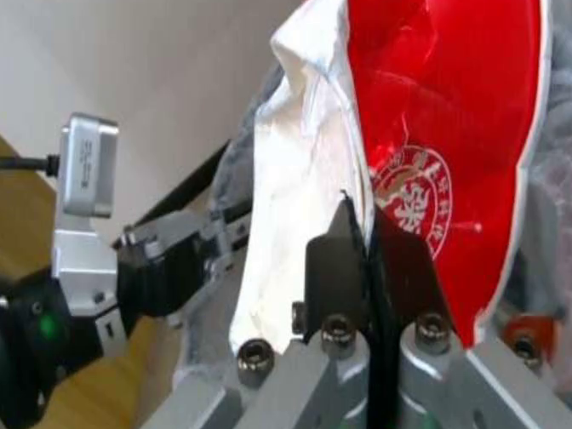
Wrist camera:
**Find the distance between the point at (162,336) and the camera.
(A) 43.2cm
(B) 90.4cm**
B

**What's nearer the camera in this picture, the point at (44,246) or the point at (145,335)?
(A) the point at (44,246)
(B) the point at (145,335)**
A

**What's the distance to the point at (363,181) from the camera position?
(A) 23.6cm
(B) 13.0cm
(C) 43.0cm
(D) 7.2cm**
B

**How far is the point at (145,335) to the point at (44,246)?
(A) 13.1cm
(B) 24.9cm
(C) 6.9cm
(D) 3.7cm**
B

